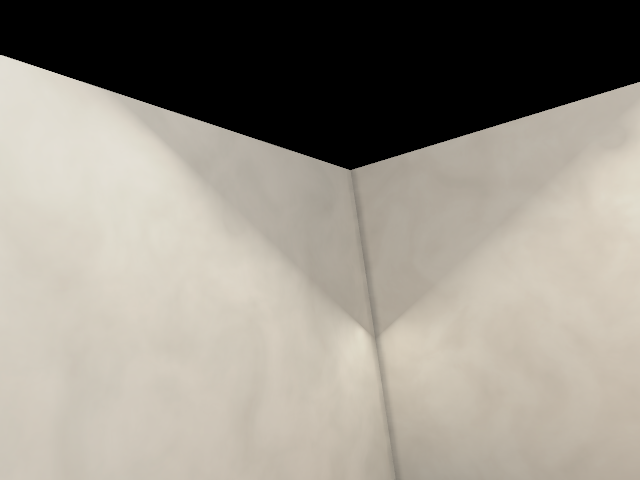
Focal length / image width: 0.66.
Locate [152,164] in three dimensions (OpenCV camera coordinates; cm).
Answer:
(-54.7, -24.6, 139.9)

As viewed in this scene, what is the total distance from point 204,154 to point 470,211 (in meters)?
1.342

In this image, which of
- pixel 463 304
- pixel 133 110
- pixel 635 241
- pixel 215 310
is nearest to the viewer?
pixel 133 110

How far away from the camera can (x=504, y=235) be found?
2.089 meters

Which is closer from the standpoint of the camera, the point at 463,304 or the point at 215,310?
the point at 215,310

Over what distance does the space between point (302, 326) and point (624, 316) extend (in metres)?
1.375

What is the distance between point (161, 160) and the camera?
1432 mm

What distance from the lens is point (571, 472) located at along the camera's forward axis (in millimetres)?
1910

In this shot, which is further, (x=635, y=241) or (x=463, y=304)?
(x=463, y=304)

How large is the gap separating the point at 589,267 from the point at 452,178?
2.461 ft

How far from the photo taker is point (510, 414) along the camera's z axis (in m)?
2.054

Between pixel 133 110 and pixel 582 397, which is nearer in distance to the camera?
pixel 133 110

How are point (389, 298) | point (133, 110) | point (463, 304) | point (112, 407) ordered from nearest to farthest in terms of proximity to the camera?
point (112, 407) < point (133, 110) < point (463, 304) < point (389, 298)

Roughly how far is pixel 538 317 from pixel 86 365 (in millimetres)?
1851

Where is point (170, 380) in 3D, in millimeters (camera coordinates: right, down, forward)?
(-458, 431, 1313)

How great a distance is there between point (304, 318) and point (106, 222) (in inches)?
38.40

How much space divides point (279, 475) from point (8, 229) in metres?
1.249

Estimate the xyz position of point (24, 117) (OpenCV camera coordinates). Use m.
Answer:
(-0.757, -0.314, 1.098)

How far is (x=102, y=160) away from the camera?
1.256m

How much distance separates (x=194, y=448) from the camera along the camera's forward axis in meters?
1.341

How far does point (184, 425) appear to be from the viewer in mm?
1326

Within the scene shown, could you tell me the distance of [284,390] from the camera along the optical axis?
1737mm

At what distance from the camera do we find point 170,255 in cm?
139.4
